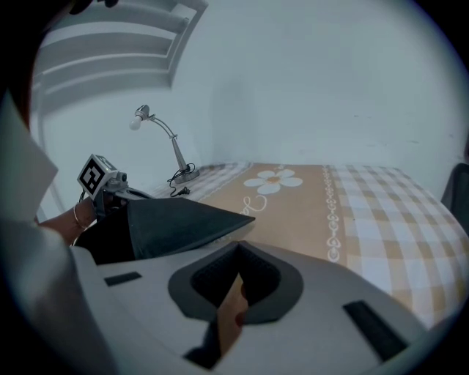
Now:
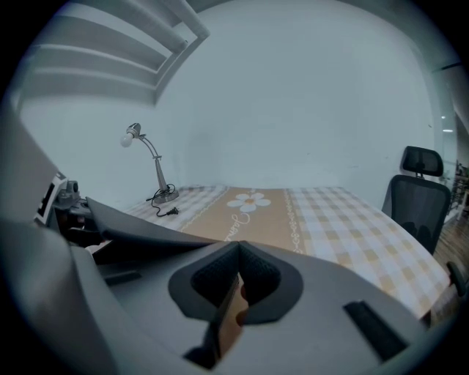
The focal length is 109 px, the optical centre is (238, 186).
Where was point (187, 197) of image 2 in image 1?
[206, 176]
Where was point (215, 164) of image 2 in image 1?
[235, 137]
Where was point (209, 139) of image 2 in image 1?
[227, 109]
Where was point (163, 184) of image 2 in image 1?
[182, 163]
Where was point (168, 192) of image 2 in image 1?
[188, 171]
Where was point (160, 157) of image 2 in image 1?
[176, 136]
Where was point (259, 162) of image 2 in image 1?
[289, 130]
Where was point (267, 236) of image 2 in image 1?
[286, 238]
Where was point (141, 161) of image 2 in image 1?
[163, 144]
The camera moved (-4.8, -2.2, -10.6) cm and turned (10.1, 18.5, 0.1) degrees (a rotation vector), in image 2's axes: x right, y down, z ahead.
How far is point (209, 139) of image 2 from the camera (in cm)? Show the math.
In image 1: (227, 109)
Lens distortion: too large to triangulate
Depth by eye ≈ 60.7 cm
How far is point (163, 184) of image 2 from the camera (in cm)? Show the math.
In image 1: (182, 163)
Lens distortion: too large to triangulate
Depth by eye ≈ 55.8 cm
